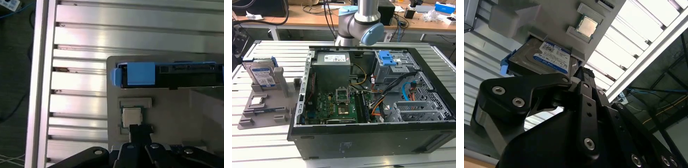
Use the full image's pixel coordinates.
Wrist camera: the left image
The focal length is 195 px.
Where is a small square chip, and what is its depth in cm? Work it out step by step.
Pixel: (131, 116)
Opposite edges: (121, 117), (142, 117)
Apparent size = 142 − 121 = 21 px
Real size ≈ 3.3 cm
Depth = focal length × real size ÷ apparent size = 195 × 3.3 ÷ 21 = 30.6 cm
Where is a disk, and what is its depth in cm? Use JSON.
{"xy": [169, 74], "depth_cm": 18.6}
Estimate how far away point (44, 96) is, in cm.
34.0
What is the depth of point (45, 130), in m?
0.338
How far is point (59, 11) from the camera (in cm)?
34.7
